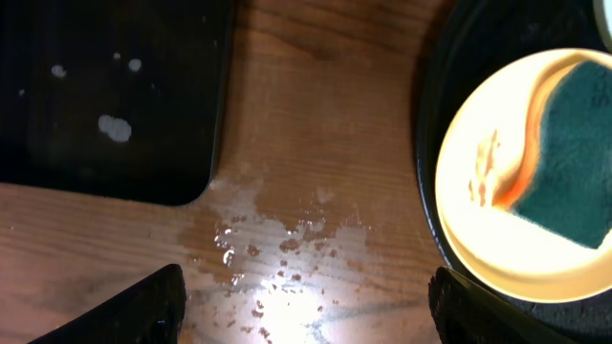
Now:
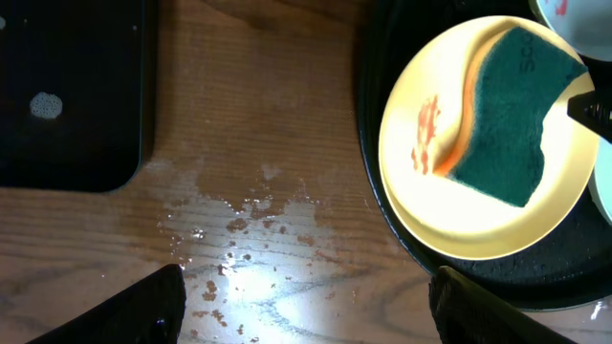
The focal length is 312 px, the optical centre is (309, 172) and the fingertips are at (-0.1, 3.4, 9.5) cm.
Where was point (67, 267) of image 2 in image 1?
[133, 271]
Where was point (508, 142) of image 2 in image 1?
[578, 179]
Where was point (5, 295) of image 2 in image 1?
[80, 293]
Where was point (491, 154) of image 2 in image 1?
[558, 190]
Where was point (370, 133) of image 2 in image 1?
[427, 162]
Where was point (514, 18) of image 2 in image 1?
[585, 52]
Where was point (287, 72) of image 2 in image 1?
[347, 101]
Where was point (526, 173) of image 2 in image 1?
[599, 212]
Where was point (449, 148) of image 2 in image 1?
[510, 182]
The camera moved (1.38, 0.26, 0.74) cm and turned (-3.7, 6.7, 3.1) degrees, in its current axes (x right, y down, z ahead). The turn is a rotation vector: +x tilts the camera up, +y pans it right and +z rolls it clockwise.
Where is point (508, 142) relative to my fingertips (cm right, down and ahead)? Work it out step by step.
Match in image 1: (578, 179)
Lens distortion: small, but the parallax is too slight for a reliable depth
Depth by eye: about 22.3 cm
Right of the camera: about 14.4 cm
Down from the camera: about -2.2 cm
Offset = (right, down, depth) - fingertips = (14.4, -2.2, 22.3) - (-0.1, 3.4, 9.5) = (14.5, -5.6, 12.8) cm
Would closing now pinch that exact spot? no
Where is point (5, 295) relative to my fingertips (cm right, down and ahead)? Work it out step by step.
Match in image 1: (80, 293)
Lens distortion: small
Corrected for the turn = (80, 293) rotated by (3.7, -6.7, -3.1) degrees = (33, 295)
Parallax in x = 33 - 5 = 28 px
Pixels from centre = 33 - 309 = -276 px
Depth = (focal length * move right - pixels from centre * move ahead) / parallax = (312 * 1.38 - (-276) * 0.74) / 28 = (430.56 - (-204.24)) / 28 = 634.8 / 28 = 22.7 cm
Right of the camera: about -22.4 cm
Down from the camera: about 9.1 cm
Offset = (right, down, depth) - fingertips = (-22.4, 9.1, 22.7) - (-0.1, 3.4, 9.5) = (-22.3, 5.7, 13.2) cm
Would closing now pinch that exact spot? no
